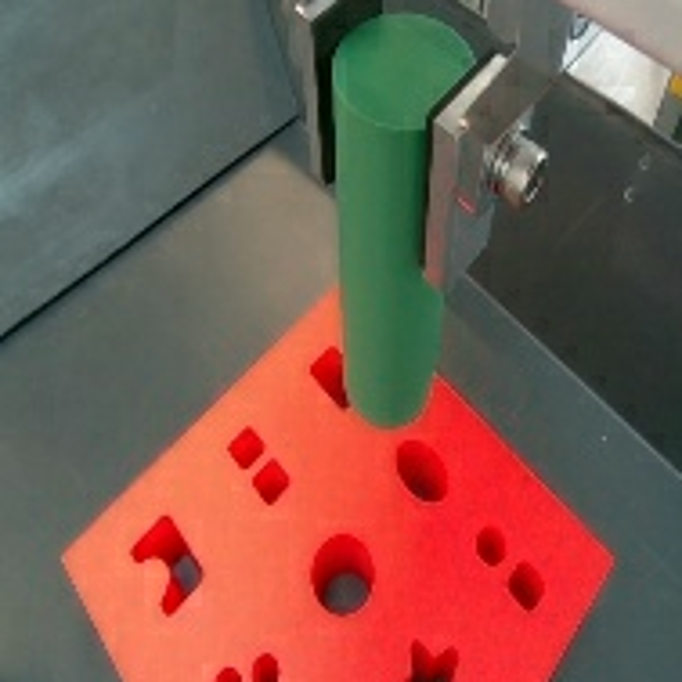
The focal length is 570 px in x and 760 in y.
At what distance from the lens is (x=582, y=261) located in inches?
15.40

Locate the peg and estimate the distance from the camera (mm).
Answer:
(395, 254), 136 mm

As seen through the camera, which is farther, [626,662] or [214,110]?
[214,110]

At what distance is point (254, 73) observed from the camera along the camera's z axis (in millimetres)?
559

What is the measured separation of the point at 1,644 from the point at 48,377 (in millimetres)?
150

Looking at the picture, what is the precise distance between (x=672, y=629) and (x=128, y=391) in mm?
400

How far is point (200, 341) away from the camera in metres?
0.460

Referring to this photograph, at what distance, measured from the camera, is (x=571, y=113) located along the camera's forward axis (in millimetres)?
352

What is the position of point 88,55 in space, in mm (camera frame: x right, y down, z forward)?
(-220, -187, 491)

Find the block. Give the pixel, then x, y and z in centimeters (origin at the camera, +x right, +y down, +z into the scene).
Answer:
[333, 669], at (-0.3, 13.0, 30.1)

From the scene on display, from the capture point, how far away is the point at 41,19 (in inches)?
18.71

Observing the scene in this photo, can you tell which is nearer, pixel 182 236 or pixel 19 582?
pixel 19 582

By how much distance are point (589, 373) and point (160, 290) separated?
1.157ft

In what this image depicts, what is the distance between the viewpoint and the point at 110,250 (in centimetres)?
49.8

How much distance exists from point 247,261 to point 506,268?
0.221 meters

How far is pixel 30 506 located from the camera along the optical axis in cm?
40.0

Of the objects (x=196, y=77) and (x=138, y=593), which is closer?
(x=138, y=593)

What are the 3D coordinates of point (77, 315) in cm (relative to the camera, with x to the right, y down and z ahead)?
(-21.8, -1.6, 47.4)

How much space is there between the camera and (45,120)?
1.564 ft
